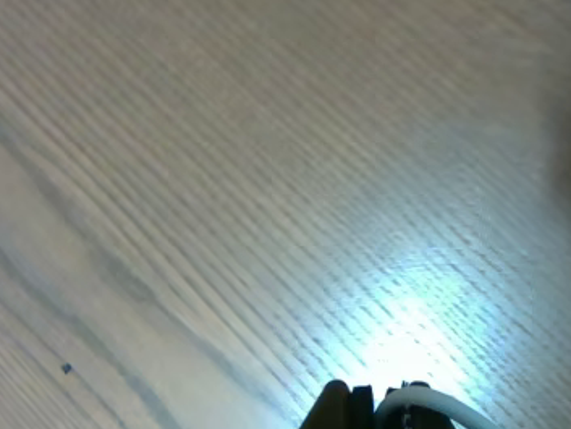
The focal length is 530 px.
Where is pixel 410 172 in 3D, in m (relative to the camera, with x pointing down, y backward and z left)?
(-0.015, -0.186, -0.045)

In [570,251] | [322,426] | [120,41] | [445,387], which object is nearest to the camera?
[322,426]

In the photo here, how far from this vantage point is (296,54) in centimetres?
20.5

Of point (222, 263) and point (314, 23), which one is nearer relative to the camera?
point (314, 23)

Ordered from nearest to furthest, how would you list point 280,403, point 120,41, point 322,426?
point 322,426, point 280,403, point 120,41

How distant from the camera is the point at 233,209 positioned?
22.6cm

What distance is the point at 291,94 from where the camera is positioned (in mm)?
207

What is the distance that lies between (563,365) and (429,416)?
0.12 meters

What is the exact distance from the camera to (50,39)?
0.27 meters

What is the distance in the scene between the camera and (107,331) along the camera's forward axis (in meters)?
0.27

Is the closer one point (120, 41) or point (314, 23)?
point (314, 23)

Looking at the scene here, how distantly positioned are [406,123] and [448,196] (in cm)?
3.0

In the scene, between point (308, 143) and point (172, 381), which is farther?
point (172, 381)

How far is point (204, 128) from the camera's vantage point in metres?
0.23

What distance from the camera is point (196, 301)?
9.44 inches

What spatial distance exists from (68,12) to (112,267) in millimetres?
119

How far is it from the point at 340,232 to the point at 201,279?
7.0cm

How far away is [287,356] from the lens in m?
0.22

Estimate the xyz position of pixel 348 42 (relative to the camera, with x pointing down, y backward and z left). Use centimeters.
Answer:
(-6.3, -19.4, -2.4)

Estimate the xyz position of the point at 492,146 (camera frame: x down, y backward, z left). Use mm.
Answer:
(-23, -170, -70)

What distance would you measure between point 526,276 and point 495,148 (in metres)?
0.04

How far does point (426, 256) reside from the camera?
0.18 metres

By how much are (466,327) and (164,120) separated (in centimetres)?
15.3
